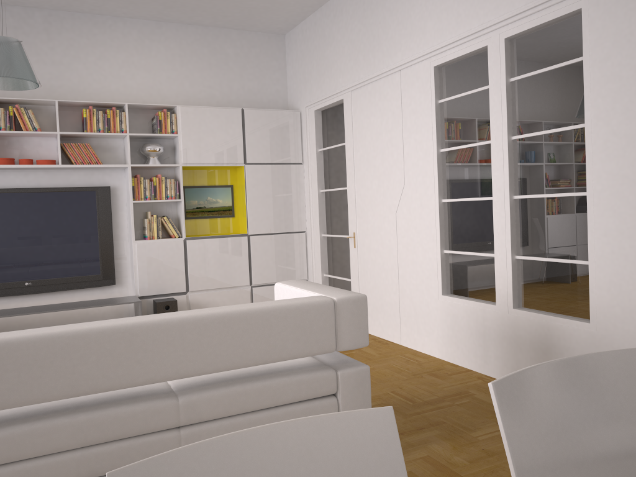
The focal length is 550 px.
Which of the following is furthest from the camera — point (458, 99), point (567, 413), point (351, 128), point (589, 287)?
point (351, 128)

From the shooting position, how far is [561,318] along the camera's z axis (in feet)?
11.3

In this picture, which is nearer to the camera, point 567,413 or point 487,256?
point 567,413

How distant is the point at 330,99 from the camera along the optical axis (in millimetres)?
5986

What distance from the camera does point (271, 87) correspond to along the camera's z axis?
22.8 feet

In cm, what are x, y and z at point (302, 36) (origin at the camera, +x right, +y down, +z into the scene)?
(-19, -226, 656)

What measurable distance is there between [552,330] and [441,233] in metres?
1.24

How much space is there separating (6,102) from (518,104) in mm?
4835

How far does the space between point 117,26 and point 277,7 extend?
1.80 metres

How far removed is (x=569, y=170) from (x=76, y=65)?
16.7ft

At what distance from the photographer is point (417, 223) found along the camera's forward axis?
4.71m

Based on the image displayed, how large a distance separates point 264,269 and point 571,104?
4.04 metres

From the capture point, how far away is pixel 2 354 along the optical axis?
2.01 metres

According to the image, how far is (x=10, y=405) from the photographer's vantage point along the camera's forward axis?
2.02 metres

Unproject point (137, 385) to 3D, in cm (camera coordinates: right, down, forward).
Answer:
(-73, 64, 222)

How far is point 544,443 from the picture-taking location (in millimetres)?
1098

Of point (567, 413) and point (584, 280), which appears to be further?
point (584, 280)

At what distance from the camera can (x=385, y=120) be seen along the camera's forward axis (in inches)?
200

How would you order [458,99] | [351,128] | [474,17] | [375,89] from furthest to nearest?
[351,128] → [375,89] → [458,99] → [474,17]

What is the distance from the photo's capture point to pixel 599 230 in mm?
3158

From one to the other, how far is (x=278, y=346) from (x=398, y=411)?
1.30 m

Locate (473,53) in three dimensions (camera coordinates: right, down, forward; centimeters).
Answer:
(115, -128, 406)

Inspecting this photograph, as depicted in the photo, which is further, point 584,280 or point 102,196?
point 102,196
